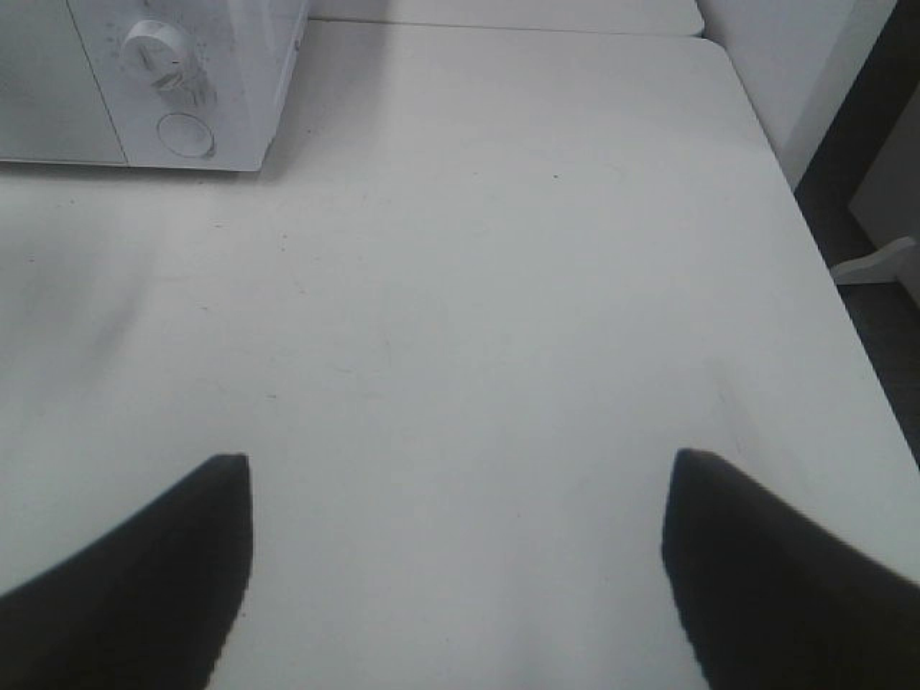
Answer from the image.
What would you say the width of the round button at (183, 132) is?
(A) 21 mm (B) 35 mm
(B)
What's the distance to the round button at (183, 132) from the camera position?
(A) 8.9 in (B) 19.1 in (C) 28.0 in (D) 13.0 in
(B)
